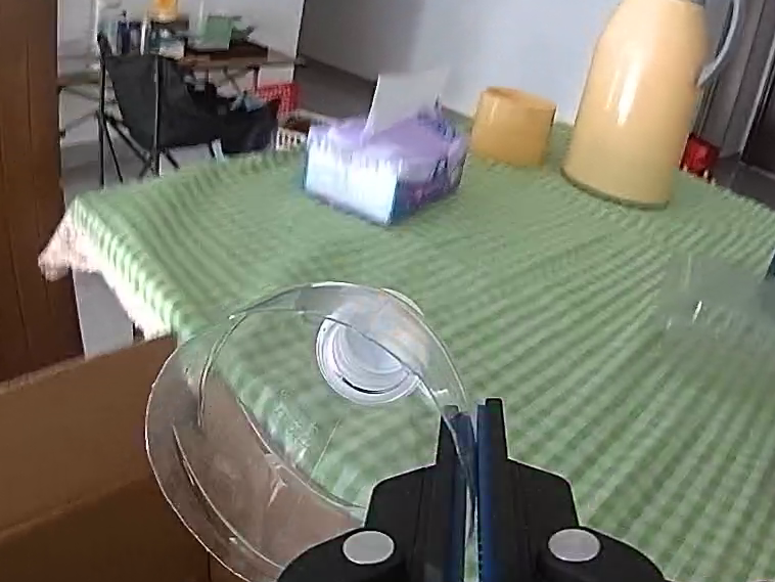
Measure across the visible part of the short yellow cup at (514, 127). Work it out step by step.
True size ≈ 9.7 cm
Edge pixels: (473, 119), (551, 135)
Size in the image = sqrt((551 - 473)^2 + (135 - 119)^2) = 80 px
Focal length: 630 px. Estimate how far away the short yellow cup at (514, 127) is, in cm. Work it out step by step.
Depth = focal length * true size / size in the image = 630 * 9.7 / 80 = 76.4 cm
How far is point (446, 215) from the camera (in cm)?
57.7
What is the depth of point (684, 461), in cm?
34.0
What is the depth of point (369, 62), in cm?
400.8
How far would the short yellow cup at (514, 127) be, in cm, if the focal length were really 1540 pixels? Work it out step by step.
Depth = focal length * true size / size in the image = 1540 * 9.7 / 80 = 186.7 cm
